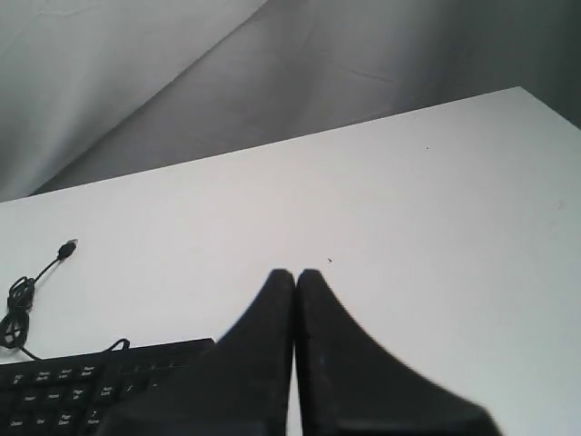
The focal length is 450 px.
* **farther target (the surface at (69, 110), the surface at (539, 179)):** surface at (69, 110)
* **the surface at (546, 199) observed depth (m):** 0.405
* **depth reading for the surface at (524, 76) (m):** 0.785
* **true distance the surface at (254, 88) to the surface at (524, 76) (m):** 0.477
